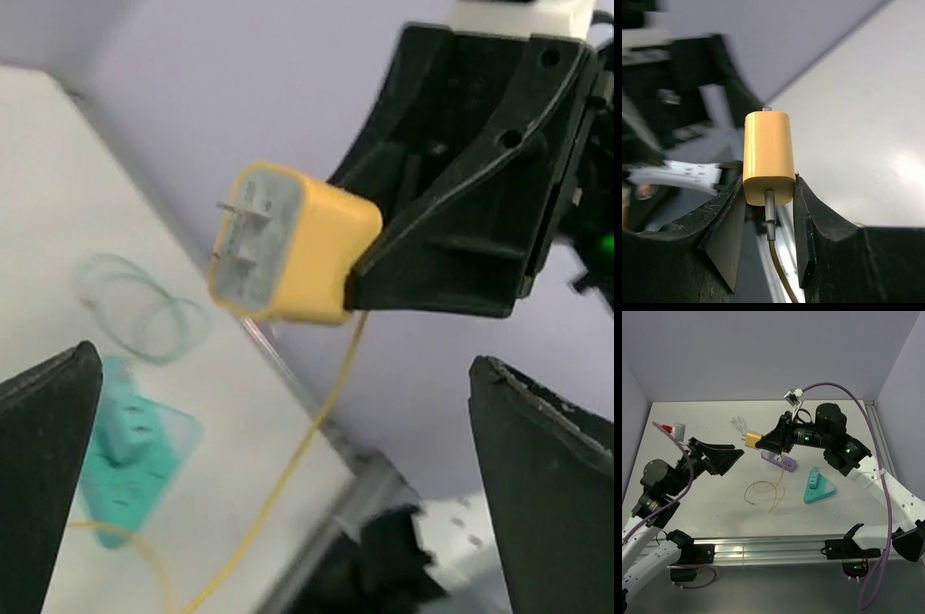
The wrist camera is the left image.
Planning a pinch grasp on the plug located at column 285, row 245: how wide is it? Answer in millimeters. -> 41 mm
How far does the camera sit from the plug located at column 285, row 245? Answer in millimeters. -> 176 mm
